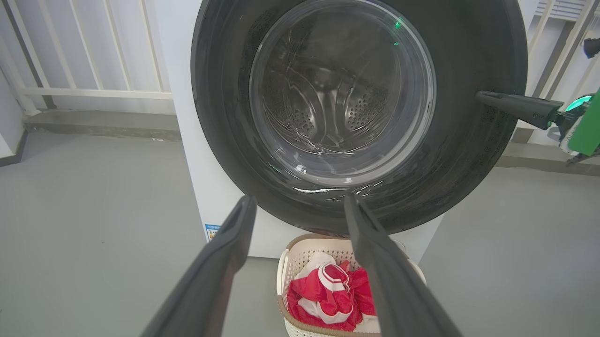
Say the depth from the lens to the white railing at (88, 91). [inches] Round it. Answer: 46 in.
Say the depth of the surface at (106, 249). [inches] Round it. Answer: 26 in.
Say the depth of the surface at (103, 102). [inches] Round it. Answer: 51 in.
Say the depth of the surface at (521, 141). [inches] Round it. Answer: 54 in.
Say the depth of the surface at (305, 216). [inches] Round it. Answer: 19 in.
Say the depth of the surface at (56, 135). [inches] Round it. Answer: 52 in.
